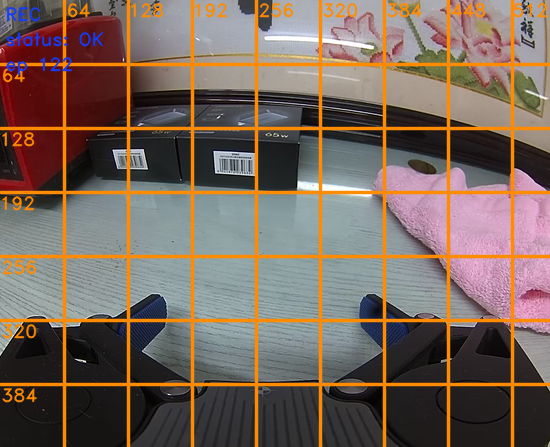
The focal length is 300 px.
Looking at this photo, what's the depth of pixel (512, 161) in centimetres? 29.8 centimetres
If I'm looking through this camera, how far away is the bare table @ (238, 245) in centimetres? 20.1 centimetres
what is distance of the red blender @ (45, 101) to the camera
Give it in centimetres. 18.9 centimetres
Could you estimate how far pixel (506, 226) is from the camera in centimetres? 17.9 centimetres
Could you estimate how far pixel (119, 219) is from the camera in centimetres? 22.1 centimetres
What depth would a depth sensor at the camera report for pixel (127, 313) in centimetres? 10.0 centimetres
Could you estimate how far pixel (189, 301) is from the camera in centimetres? 16.3 centimetres
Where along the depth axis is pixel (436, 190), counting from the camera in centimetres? 20.8 centimetres
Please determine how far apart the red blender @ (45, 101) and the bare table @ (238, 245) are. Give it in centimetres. 21.5 centimetres
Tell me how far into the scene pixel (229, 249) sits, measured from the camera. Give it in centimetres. 19.8 centimetres
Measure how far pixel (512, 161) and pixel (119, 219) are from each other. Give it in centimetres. 45.8 centimetres
